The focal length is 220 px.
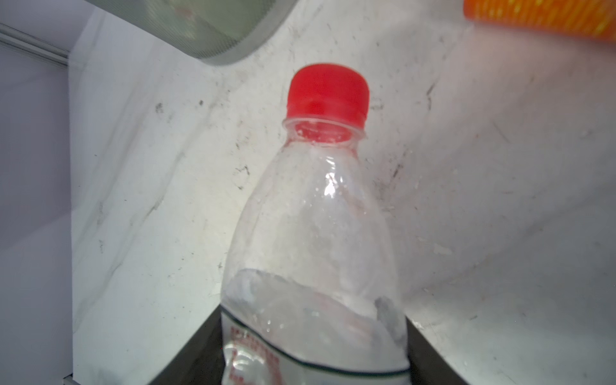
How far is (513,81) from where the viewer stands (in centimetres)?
11.4

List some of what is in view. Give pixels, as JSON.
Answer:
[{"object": "clear red-capped plastic bottle", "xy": [316, 233]}]

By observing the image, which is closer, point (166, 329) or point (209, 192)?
point (209, 192)

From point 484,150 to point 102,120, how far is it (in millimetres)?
582

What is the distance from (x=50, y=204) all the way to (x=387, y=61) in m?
0.737

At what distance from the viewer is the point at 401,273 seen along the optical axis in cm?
13.9

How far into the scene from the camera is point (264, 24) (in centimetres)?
19.1

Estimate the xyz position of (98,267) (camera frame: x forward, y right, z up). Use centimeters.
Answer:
(39.6, -37.8, -13.9)

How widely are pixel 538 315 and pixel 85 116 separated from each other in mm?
720

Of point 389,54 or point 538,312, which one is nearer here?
point 538,312

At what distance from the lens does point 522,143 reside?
112 millimetres

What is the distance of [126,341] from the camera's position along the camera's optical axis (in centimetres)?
32.7

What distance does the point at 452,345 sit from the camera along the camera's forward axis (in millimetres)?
124

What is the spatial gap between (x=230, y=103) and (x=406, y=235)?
0.203m

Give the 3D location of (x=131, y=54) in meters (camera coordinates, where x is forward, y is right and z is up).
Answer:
(0.360, -0.289, 0.206)

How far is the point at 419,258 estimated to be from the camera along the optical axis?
134 mm

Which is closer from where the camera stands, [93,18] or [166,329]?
[166,329]

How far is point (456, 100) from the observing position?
0.418ft
